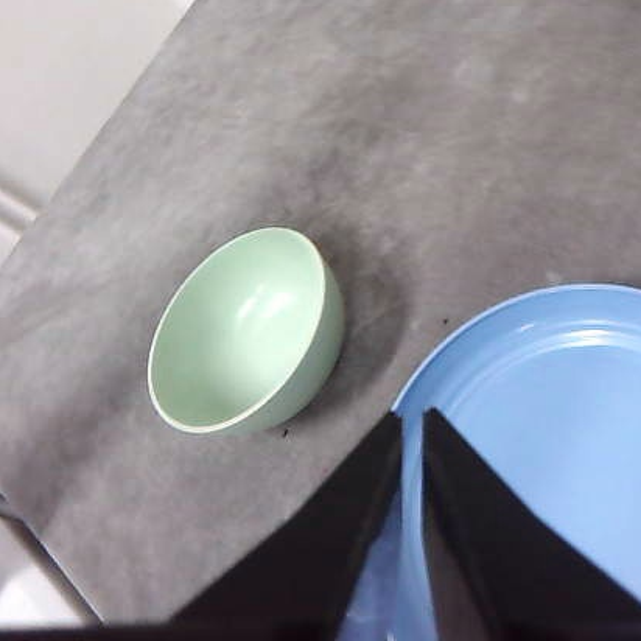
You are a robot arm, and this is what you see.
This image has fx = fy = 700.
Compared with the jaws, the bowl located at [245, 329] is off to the left.
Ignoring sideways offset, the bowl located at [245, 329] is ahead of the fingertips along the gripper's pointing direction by 33.4 centimetres.
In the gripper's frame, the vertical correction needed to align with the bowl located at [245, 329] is 14.5 centimetres down.
